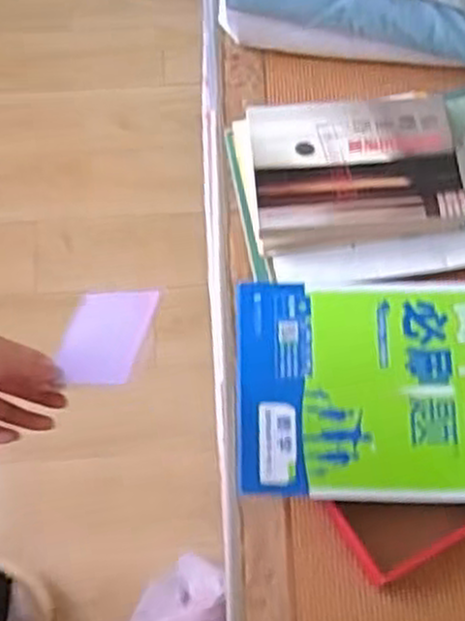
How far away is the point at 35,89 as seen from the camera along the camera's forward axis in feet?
5.142

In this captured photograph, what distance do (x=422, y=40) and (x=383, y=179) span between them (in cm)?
19.6

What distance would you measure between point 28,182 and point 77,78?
0.836 ft

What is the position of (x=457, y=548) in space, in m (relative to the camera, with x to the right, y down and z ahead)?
(0.211, 0.223, 0.697)

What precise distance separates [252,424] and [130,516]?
553mm

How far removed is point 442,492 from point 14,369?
378 mm

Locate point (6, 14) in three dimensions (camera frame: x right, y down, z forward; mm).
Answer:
(-461, -599, 1682)

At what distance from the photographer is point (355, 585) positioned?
0.666m

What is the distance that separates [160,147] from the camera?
1.476m

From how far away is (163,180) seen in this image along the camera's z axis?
56.37 inches

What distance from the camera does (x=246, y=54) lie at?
0.940m

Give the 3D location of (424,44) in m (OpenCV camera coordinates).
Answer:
(0.215, -0.292, 0.889)

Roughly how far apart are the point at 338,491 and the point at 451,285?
24.0 cm

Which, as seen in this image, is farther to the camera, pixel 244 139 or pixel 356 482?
pixel 244 139

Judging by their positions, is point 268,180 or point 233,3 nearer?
point 268,180

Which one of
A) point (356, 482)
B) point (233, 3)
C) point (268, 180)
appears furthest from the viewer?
point (233, 3)

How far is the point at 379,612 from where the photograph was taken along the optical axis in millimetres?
657

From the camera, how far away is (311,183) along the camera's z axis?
2.611 feet

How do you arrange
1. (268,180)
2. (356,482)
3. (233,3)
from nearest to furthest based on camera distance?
1. (356,482)
2. (268,180)
3. (233,3)

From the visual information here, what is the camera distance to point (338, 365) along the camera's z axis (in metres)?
0.711

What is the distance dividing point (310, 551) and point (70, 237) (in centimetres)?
88.9

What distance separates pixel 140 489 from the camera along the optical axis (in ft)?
3.854
